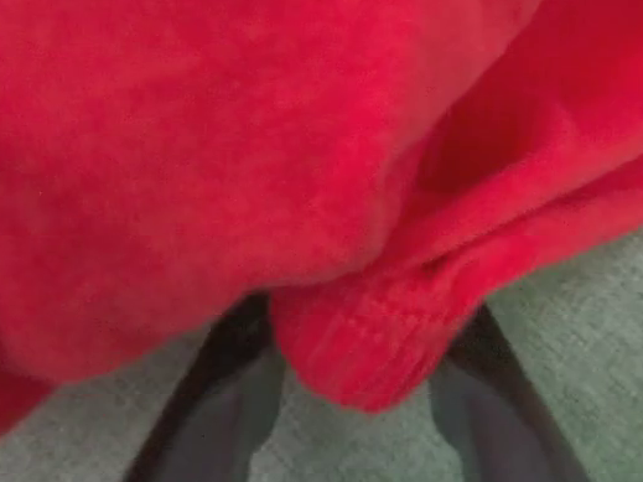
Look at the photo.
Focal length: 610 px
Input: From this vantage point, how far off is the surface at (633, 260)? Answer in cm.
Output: 10.2 cm.
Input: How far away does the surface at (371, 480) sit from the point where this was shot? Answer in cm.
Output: 9.9 cm.
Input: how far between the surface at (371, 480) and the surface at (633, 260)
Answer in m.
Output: 0.056 m.
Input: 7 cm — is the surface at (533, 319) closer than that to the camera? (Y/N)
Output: N.
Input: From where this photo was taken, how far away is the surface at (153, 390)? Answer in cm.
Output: 10.3 cm.
